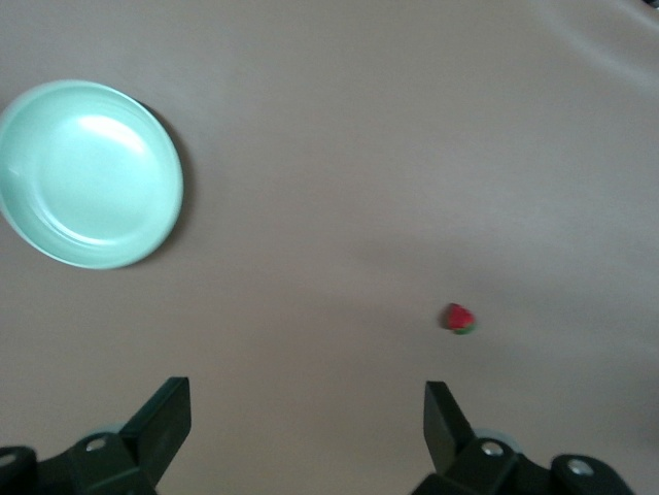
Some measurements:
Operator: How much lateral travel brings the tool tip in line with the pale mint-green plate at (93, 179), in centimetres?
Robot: Roughly 26.0 centimetres left.
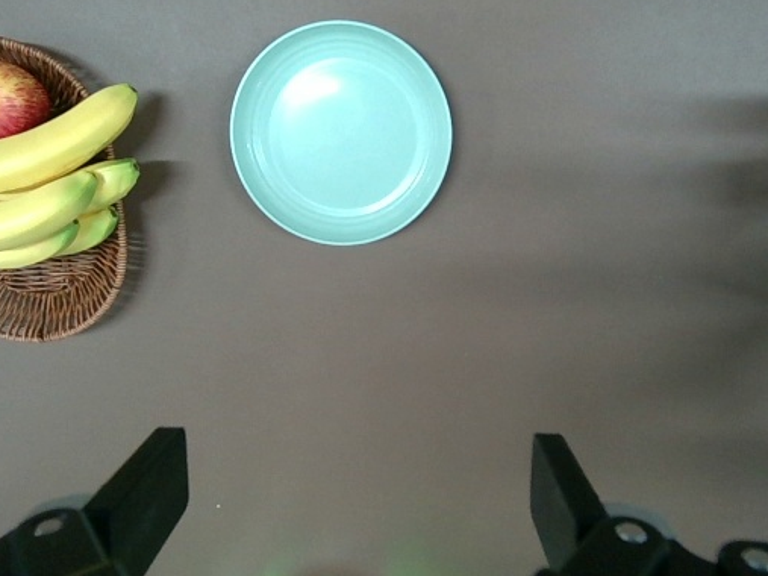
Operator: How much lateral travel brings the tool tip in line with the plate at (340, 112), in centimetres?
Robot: Roughly 4.3 centimetres left.
